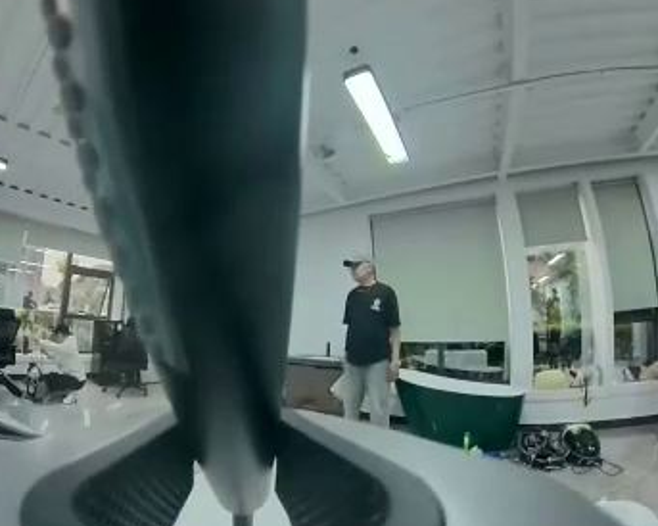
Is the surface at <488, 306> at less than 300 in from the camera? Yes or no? yes
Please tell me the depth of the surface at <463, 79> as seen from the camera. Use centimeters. That's 201.4 cm.
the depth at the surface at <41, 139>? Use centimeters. It's 178.3 cm away.
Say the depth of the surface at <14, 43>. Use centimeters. Around 88.1 cm.
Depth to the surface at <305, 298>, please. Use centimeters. The depth is 387.0 cm.
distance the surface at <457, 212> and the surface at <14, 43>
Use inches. Estimated: 171.6 in.
